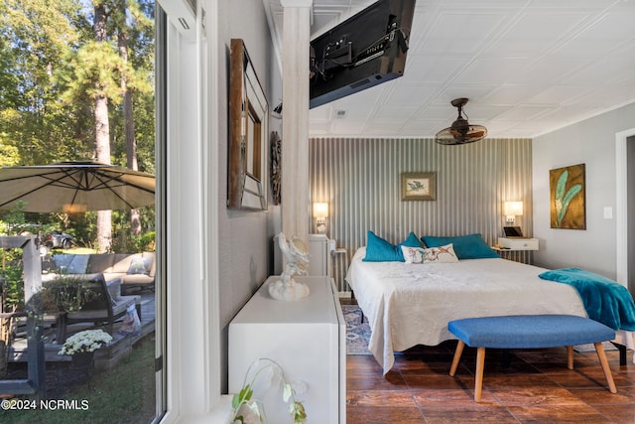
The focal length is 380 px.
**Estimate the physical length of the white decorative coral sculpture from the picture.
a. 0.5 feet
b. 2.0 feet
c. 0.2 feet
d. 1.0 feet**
d

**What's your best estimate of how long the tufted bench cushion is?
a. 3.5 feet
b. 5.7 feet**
a

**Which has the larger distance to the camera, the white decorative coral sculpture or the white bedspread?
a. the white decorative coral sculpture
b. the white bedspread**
b

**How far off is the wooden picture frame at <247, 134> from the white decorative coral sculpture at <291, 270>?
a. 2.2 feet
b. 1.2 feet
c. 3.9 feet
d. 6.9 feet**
a

